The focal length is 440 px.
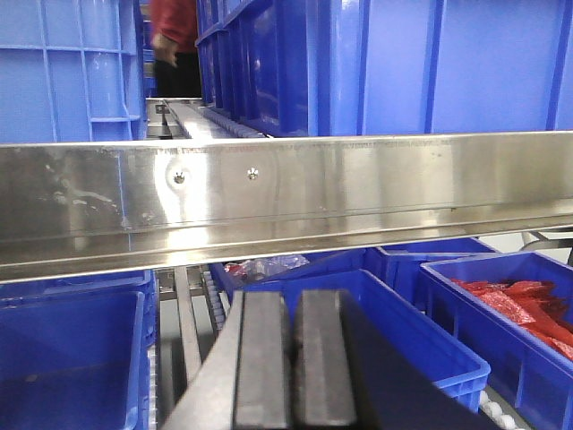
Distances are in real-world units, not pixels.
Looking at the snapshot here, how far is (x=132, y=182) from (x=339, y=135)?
17.8 centimetres

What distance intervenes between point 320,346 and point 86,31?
33.4 cm

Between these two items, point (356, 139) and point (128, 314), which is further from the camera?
point (128, 314)

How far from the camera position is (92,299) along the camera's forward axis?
871mm

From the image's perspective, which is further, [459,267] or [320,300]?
[459,267]

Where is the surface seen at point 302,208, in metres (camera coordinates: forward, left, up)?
(0.370, -0.013, -0.006)

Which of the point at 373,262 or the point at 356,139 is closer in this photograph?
the point at 356,139

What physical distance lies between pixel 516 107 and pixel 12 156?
0.428 meters

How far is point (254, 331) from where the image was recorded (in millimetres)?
95

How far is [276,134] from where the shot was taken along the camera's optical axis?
0.546 metres

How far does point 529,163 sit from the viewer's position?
427 mm

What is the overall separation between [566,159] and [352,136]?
228mm

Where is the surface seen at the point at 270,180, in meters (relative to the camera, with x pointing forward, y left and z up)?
(0.355, 0.013, 0.016)

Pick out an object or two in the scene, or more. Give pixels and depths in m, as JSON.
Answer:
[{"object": "rail", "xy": [358, 188], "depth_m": 0.381}, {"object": "blue crate wall", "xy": [448, 63], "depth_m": 0.397}]

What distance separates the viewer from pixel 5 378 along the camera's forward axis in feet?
2.894

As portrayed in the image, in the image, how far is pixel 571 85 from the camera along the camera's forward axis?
43.6 centimetres

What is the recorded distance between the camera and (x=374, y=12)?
369 mm

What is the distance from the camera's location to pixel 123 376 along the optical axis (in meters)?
0.884
